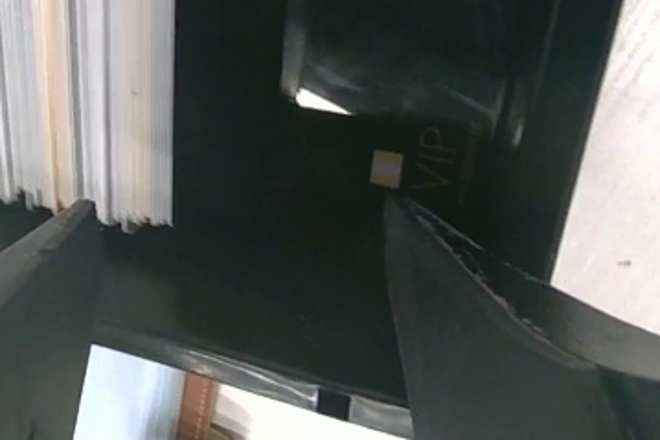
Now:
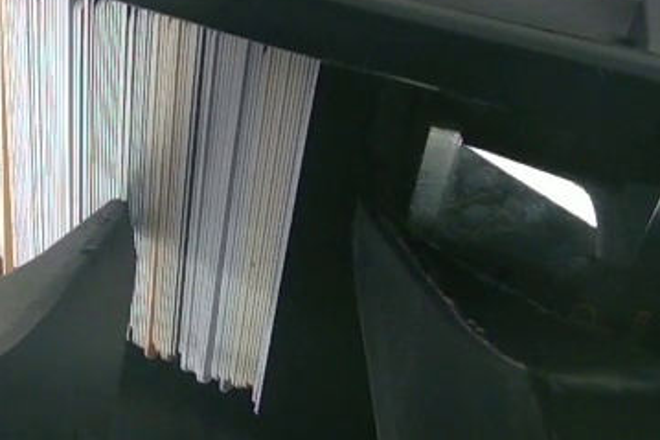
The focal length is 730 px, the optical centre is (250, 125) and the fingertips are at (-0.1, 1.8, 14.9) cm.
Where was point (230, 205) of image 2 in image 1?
[108, 44]
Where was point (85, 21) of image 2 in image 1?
out of view
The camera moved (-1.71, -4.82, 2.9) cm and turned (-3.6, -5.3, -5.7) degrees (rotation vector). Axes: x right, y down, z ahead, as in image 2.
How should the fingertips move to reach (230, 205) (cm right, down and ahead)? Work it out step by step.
Match in image 1: (108, 44)
Lens distortion: small
With the camera's turn undone = (108, 44) rotated by (3.6, 5.3, 5.7) degrees = (187, -12)
Disparity in y = -12 − 205 = -217 px
Pixels from centre = -12 − 125 = -137 px
Depth = (focal length × move down − pixels from centre × move ahead) / disparity = (730 × (-4.82) − (-137) × 2.9) / (-217) = (-3518.6 − (-397.3)) / (-217) = -3121.3 / (-217) = 14.4 cm
Right of the camera = (x − centre x) × depth / focal length = (230 − 250) × 14.4 / 730 = -0.4 cm
Down from the camera = (y − centre y) × depth / focal length = (205 − 125) × 14.4 / 730 = 1.6 cm
From the fingertips = (right, down, depth) − fingertips = (-0.4, 1.6, 14.4) − (-0.1, 1.8, 14.9) = (-0.3, -0.2, -0.5) cm
Between the fingers? yes
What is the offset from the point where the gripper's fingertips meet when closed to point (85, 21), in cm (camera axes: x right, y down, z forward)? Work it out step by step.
Match in image 1: out of view, so can't triangulate
Estimated depth ≈ 13.7 cm
Right of the camera = (x − centre x) × depth / focal length = (85 − 250) × 13.7 / 730 = -3.1 cm
Down from the camera = (y − centre y) × depth / focal length = (21 − 125) × 13.7 / 730 = -2.0 cm
From the fingertips = (right, down, depth) − fingertips = (-3.1, -2.0, 13.7) − (-0.1, 1.8, 14.9) = (-3.0, -3.8, -1.2) cm
Between the fingers? no
